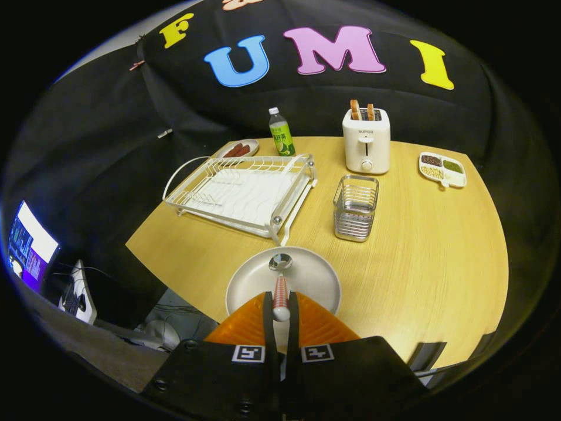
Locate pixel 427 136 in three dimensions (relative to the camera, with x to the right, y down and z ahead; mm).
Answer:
(620, -370, 580)

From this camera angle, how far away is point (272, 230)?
0.337 m

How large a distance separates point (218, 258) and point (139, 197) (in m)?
0.858

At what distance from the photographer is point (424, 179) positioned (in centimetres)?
39.8

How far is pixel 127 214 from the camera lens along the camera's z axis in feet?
2.761

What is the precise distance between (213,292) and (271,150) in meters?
0.593

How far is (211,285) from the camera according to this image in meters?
0.355

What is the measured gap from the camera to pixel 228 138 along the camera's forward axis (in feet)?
3.211

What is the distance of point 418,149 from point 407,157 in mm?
87

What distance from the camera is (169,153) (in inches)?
38.48

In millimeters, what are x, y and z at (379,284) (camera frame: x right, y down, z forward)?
(162, 137, 261)

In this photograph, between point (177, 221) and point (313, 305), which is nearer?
point (313, 305)

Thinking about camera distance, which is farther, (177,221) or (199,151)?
(199,151)

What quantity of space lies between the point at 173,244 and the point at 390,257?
1.761 feet

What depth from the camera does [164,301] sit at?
1204mm

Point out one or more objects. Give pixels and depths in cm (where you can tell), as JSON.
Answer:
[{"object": "table", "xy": [430, 263], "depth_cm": 25.0}, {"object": "round grey plate", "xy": [254, 278], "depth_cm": 33.9}, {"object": "white wire dish rack", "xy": [242, 190]}, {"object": "spoon", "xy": [281, 275]}, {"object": "wire basket", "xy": [355, 207]}]

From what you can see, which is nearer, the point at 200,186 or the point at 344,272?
the point at 344,272

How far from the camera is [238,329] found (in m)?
0.080
